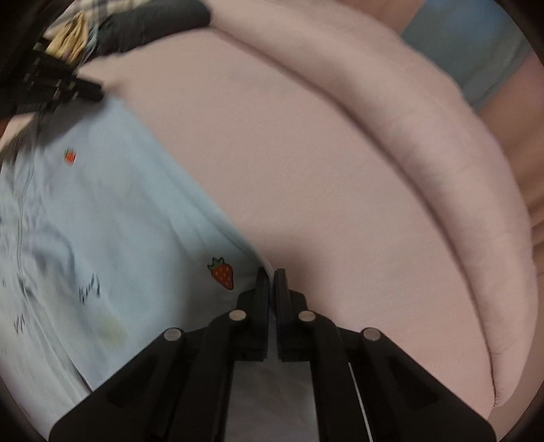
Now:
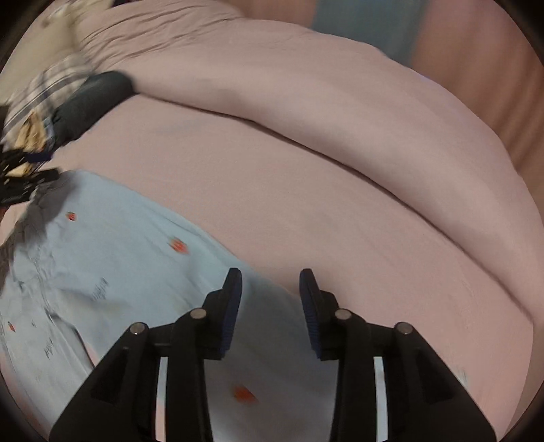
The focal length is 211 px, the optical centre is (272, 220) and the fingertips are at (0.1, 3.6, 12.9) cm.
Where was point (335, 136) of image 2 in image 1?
[434, 169]
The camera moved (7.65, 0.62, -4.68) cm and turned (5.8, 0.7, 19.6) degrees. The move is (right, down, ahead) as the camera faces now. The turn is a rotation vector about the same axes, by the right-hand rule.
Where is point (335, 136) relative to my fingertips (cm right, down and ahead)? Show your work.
Same point in image 1: (434, 169)
Lens distortion: too large to triangulate
Estimated depth ≈ 25.3 cm
Right of the camera ≈ 8.3 cm
Down from the camera ≈ -11.1 cm
From the fingertips = (right, down, depth) − fingertips = (8.3, -11.1, 25.3) − (0.1, 3.6, 12.9) = (8.2, -14.7, 12.4) cm
Between the fingers? no
